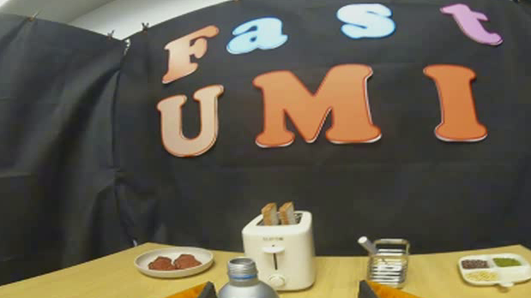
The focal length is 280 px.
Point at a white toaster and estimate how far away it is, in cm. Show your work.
Position in the image: (276, 244)
Edges: (245, 254), (313, 249)
Apparent size = √((313 − 245)² + (254 − 249)²) = 68 px
Real size ≈ 13.0 cm
Depth = focal length × real size ÷ apparent size = 280 × 13.0 ÷ 68 = 53.5 cm
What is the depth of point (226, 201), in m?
0.919
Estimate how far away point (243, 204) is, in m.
0.900
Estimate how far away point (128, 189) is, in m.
1.045
